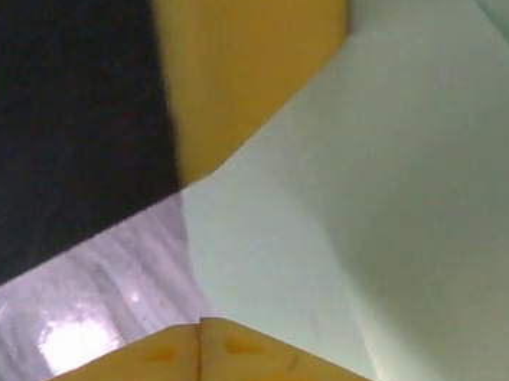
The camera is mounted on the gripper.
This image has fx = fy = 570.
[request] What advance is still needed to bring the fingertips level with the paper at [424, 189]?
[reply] 0.3 inches
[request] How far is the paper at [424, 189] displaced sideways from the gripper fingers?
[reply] right: 1.4 inches
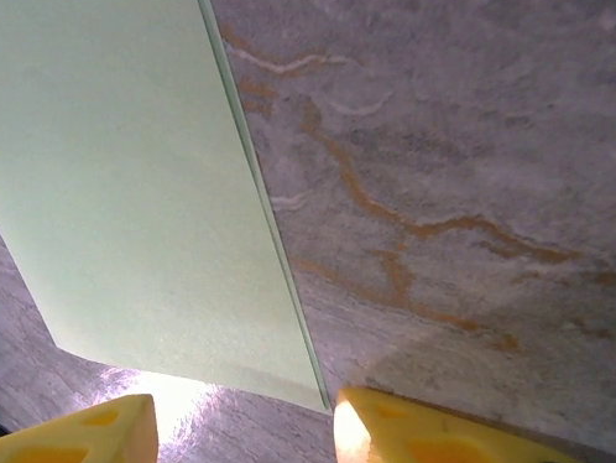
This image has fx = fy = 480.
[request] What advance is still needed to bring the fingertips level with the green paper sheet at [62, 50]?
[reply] 1.2 inches
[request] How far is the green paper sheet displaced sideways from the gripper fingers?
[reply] left: 1.4 inches
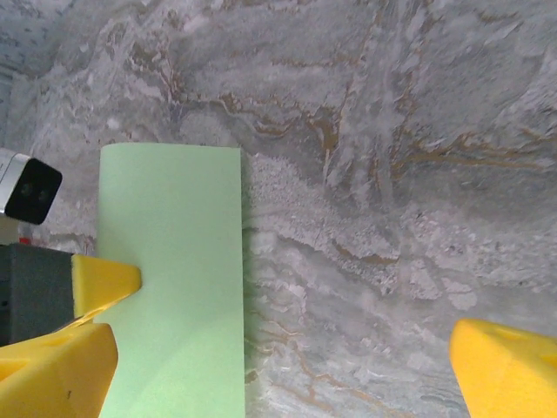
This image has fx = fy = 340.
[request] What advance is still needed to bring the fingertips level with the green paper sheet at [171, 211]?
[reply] 5.2 inches
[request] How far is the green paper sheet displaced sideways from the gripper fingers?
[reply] left: 2.8 inches
